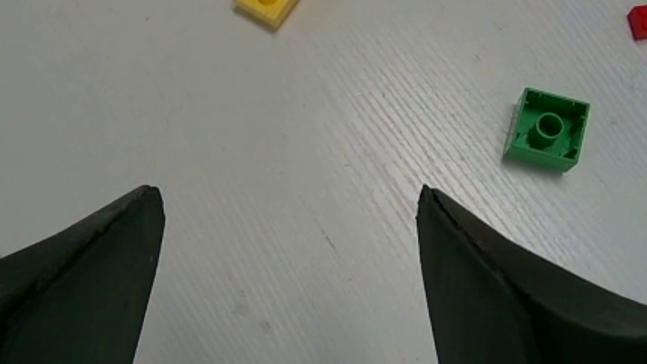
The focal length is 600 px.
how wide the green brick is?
1.3 inches
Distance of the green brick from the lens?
11.7 inches
